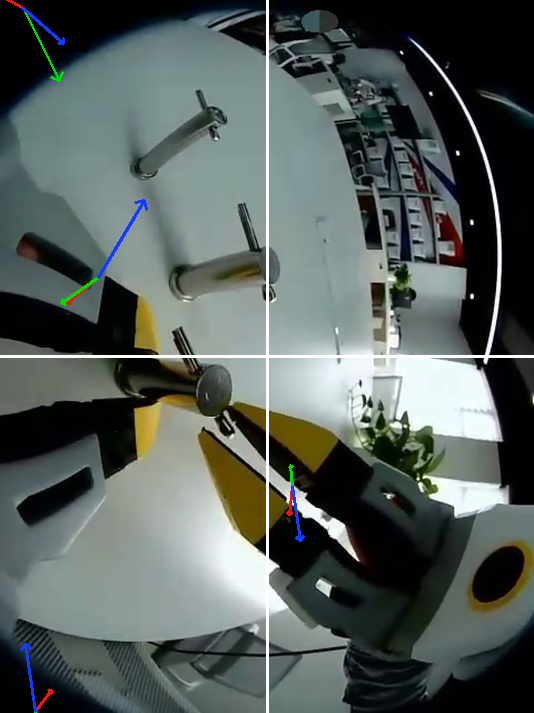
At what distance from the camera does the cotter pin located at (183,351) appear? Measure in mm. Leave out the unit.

77

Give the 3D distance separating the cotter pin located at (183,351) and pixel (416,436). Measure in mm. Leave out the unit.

848

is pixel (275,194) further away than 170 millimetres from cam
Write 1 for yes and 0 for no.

1

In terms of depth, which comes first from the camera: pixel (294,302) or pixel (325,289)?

pixel (294,302)

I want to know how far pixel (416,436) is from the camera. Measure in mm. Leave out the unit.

669

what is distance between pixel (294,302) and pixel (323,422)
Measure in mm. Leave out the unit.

255

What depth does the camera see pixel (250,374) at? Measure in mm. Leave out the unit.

214

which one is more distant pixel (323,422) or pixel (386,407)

pixel (386,407)

